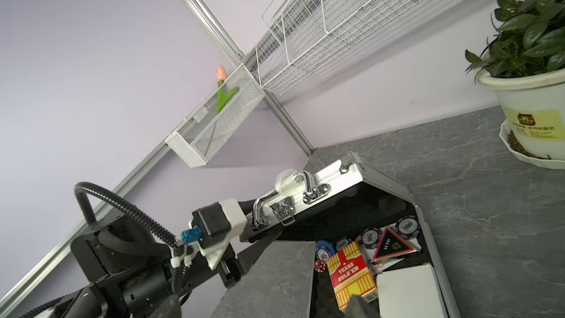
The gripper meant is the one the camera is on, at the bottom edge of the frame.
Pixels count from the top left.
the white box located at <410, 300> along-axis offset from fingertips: 12 centimeters
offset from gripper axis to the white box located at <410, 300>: right: 17 centimeters, then down: 14 centimeters
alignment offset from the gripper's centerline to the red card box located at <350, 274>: right: 13 centimeters, then down: 18 centimeters
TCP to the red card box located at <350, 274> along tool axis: 18 centimeters
